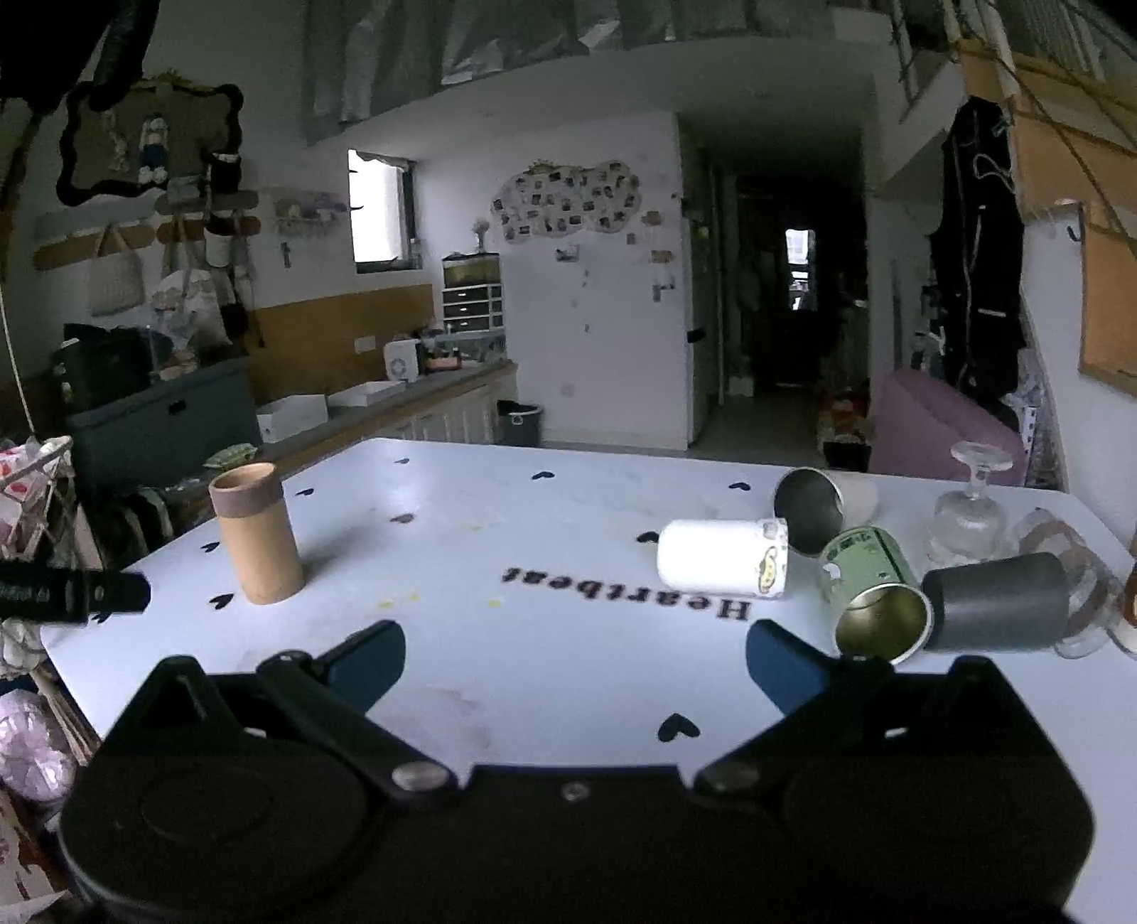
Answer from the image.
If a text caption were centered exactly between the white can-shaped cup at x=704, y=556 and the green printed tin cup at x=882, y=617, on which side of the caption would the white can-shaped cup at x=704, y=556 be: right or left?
left
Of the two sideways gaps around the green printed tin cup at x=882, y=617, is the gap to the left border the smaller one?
no
